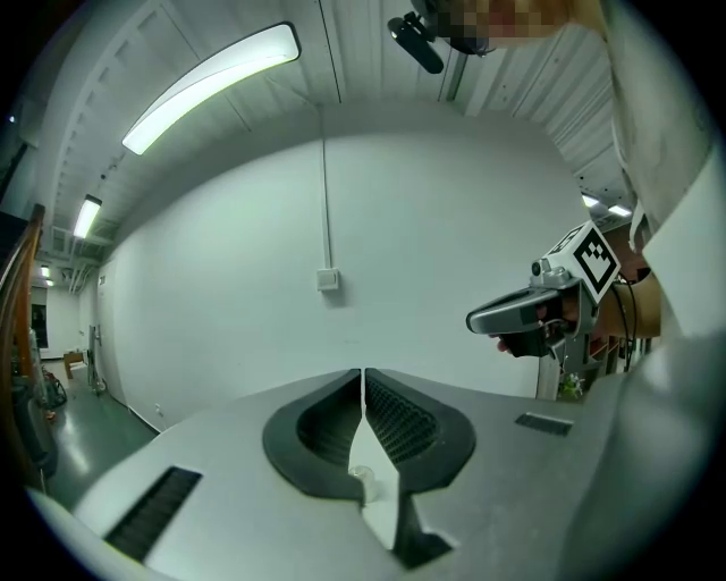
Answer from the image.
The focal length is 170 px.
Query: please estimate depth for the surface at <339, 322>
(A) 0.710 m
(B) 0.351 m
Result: A
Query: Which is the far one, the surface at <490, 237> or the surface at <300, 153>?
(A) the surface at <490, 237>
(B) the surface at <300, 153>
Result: B
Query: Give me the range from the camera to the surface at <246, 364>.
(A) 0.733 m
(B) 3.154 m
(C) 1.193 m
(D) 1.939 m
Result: A
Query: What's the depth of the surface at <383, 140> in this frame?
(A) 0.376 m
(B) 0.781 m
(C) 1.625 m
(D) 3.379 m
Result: B
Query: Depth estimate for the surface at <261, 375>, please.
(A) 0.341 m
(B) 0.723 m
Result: B
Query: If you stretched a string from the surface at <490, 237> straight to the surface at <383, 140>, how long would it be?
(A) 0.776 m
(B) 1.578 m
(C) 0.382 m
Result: A
